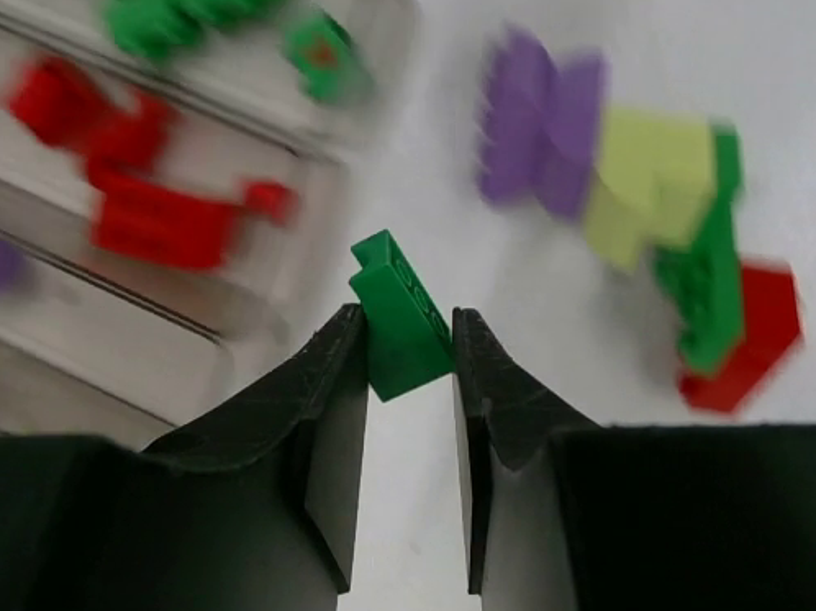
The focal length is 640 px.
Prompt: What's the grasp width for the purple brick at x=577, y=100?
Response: Maybe 18 mm.

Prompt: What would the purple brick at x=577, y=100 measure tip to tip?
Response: Roughly 63 mm at its longest.

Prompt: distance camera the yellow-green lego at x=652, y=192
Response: The camera is 207 mm from the yellow-green lego at x=652, y=192.

